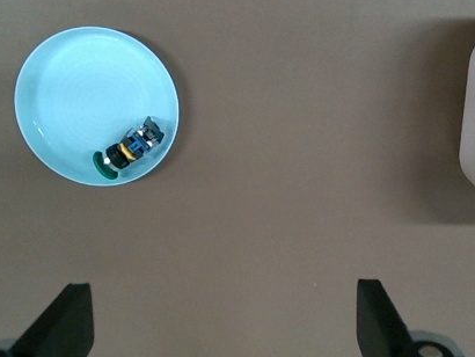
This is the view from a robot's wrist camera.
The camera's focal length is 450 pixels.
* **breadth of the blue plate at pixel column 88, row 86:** 7.3 inches
